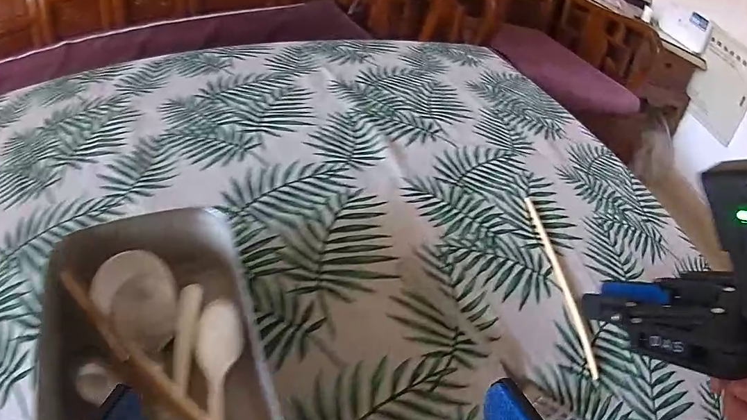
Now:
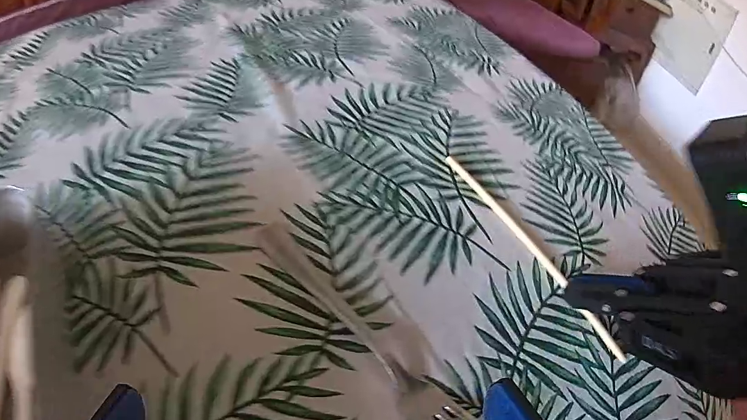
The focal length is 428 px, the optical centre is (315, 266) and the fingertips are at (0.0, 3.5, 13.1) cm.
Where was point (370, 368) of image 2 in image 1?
[487, 368]
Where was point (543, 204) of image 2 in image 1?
[599, 253]
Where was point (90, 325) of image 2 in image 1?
[266, 329]
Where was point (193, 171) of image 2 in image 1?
[337, 211]
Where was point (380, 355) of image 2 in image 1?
[494, 360]
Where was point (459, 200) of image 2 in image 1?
[539, 247]
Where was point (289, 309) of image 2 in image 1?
[426, 324]
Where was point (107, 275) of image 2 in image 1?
[275, 289]
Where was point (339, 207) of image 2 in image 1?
[454, 249]
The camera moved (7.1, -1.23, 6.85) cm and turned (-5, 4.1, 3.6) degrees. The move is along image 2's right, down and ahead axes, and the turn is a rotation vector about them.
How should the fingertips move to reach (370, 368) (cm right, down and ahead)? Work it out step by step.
Match in image 1: (487, 368)
Lens distortion: too large to triangulate
Depth by eye ≈ 20.7 cm
Right of the camera ≈ 2.7 cm
Down from the camera ≈ 5.1 cm
From the fingertips = (right, down, depth) - fingertips = (2.7, 5.1, 20.7) - (0.0, 3.5, 13.1) = (2.7, 1.6, 7.6) cm
Would closing now pinch that exact spot? no
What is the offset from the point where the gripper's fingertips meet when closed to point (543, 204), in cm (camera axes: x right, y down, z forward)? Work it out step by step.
Match in image 1: (599, 253)
Lens distortion: too large to triangulate
Depth by eye ≈ 29.3 cm
Right of the camera ≈ 17.6 cm
Down from the camera ≈ -4.8 cm
From the fingertips = (right, down, depth) - fingertips = (17.6, -4.8, 29.3) - (0.0, 3.5, 13.1) = (17.6, -8.3, 16.2) cm
Would closing now pinch that exact spot? no
